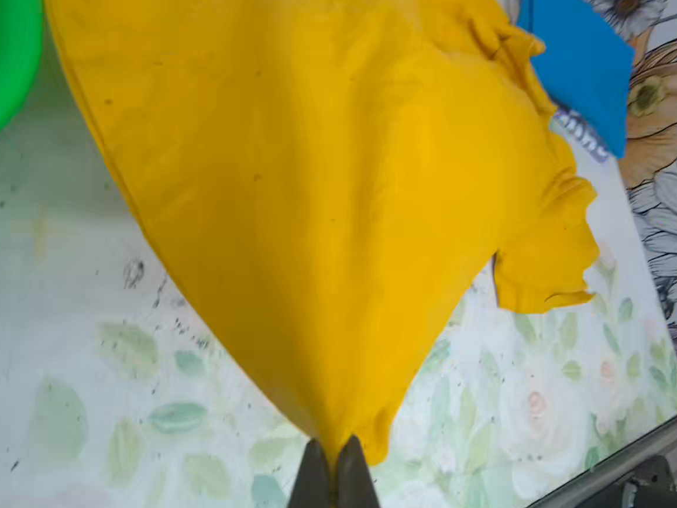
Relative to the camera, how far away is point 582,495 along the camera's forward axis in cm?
44.0

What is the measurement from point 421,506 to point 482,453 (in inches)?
3.30

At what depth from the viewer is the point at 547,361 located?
1.516 feet

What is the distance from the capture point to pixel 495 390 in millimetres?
412

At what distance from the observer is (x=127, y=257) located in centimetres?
26.8

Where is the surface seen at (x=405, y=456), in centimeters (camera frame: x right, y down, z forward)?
(5.6, 16.0, 34.2)

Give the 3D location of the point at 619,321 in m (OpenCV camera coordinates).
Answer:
(0.392, 0.086, 0.558)

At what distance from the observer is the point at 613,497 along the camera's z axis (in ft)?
1.48

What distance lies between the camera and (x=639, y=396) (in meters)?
0.54

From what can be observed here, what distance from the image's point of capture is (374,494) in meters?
0.08

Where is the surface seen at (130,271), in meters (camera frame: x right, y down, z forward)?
(-0.142, 0.010, 0.267)

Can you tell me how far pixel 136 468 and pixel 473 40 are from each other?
1.830ft

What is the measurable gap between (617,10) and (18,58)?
0.93 m

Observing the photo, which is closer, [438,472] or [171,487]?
[171,487]

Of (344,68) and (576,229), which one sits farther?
(576,229)

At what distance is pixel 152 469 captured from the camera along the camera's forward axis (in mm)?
251

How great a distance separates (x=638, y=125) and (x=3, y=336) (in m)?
0.92

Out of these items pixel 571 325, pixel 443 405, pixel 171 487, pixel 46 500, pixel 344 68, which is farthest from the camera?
pixel 571 325

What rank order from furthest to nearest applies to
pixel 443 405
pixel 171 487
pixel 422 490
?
pixel 443 405 → pixel 422 490 → pixel 171 487

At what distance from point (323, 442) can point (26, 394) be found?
8.76 inches

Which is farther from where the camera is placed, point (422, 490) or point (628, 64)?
point (628, 64)

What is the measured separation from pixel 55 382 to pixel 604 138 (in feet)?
2.36

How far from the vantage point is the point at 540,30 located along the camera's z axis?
21.60 inches
